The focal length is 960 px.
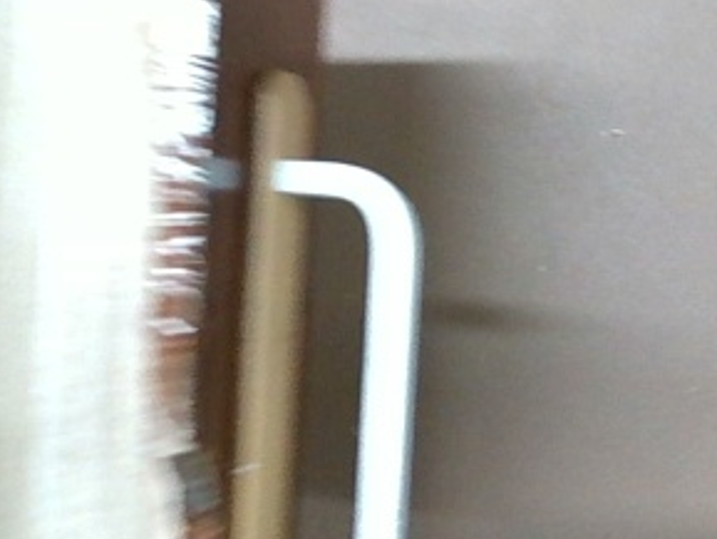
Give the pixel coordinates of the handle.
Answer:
(385, 421)

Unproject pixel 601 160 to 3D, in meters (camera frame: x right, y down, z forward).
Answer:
(0.086, -0.039, 0.336)

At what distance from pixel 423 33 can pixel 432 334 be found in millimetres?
111

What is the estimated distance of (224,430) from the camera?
0.202 m

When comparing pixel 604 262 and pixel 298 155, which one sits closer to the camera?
pixel 298 155

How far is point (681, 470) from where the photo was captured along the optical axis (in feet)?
1.073

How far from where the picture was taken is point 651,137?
331 mm

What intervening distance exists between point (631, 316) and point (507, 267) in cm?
4.7

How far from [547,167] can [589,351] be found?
2.65 inches

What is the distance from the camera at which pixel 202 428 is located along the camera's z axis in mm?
193

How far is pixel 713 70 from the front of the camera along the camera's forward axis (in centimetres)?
32.5

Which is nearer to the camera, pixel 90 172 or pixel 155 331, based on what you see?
pixel 155 331

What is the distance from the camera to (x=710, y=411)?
32.4cm

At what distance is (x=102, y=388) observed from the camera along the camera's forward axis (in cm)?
24.9

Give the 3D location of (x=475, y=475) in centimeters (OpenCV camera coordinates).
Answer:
(4.3, 7.5, 34.8)

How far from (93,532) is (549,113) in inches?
8.08

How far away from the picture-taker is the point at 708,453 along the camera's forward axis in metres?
0.325

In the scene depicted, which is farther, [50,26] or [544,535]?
[544,535]
